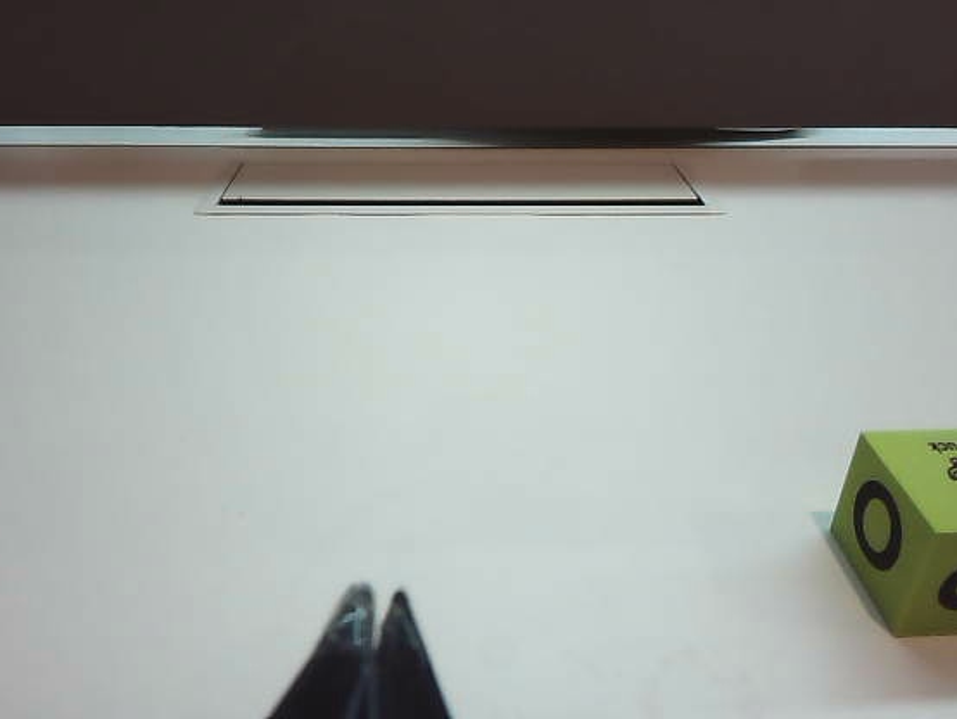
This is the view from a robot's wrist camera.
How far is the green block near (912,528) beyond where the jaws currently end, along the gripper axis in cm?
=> 13.0
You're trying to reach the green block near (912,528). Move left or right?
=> right
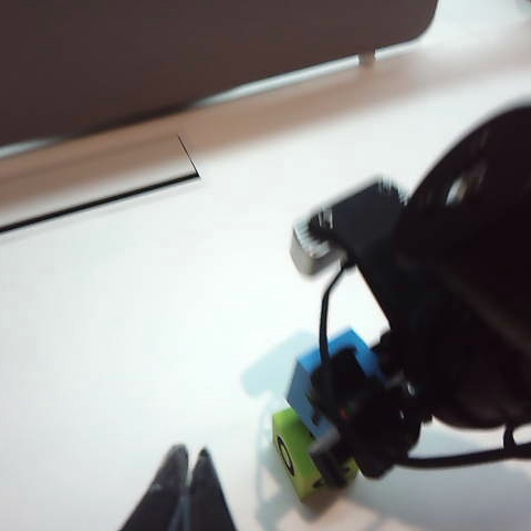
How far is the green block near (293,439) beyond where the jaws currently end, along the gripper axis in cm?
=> 19.6
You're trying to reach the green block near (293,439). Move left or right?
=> right
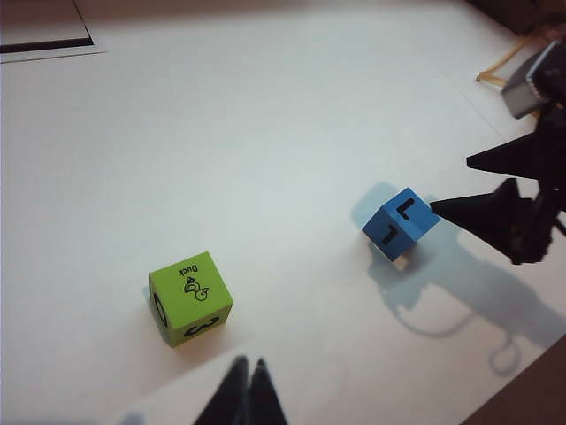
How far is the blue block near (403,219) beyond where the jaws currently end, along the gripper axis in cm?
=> 30.3
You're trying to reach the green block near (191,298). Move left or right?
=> left
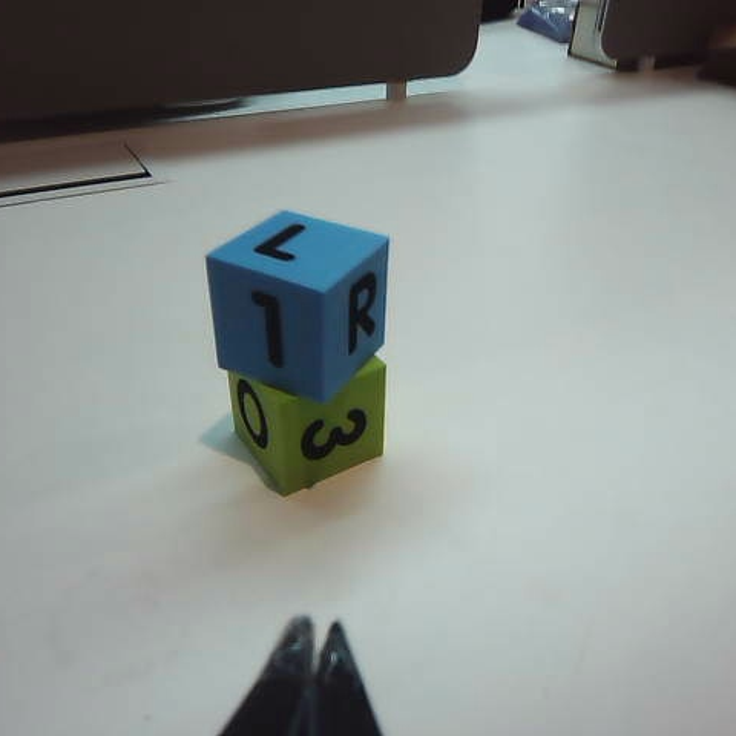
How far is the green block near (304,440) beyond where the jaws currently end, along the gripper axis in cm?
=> 16.7
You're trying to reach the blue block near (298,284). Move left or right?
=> left
